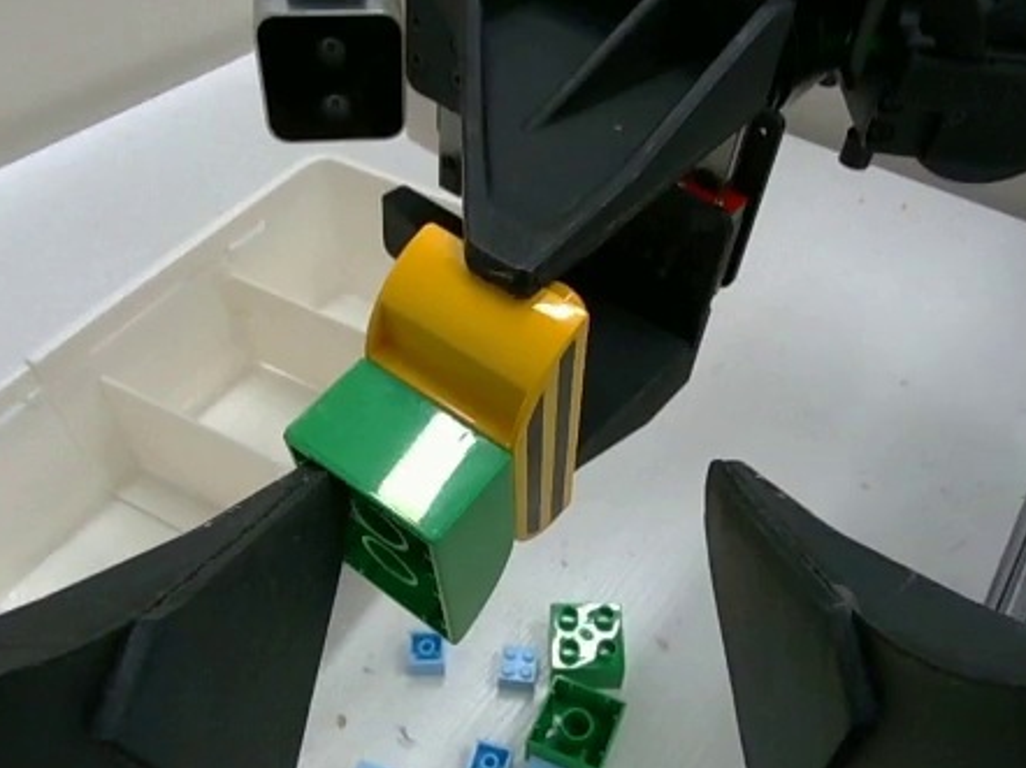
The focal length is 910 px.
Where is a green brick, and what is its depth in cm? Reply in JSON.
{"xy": [432, 520], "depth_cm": 13.3}
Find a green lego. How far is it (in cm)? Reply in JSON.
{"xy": [576, 722], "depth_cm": 36.6}
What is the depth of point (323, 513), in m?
0.13
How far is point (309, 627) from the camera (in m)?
0.12
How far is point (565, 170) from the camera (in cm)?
15.2
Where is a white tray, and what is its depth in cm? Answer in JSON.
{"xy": [142, 425], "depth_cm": 42.5}
